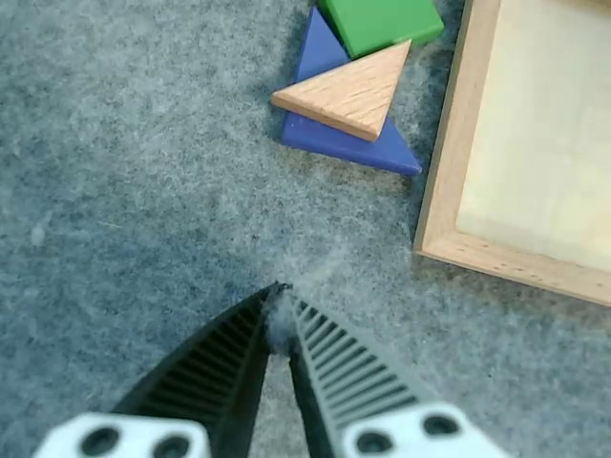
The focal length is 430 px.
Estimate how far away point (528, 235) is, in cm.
14.7
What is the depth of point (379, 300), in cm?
14.1
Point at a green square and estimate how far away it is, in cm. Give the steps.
Pixel: (369, 26)
Opposite edges: (334, 29), (442, 29)
Apparent size = 442 - 334 = 108 px
Real size ~ 3.7 cm
Depth = focal length * real size / apparent size = 430 * 3.7 / 108 = 14.7 cm
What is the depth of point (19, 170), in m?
0.14
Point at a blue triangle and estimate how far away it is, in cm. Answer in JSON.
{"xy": [389, 153], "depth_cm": 13.9}
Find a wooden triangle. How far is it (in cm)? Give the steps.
Pixel: (348, 97)
Opposite edges: (339, 66), (367, 139)
Apparent size = sqrt((367 - 339)**2 + (139 - 66)**2) = 78 px
Real size ~ 2.4 cm
Depth = focal length * real size / apparent size = 430 * 2.4 / 78 = 13.2 cm
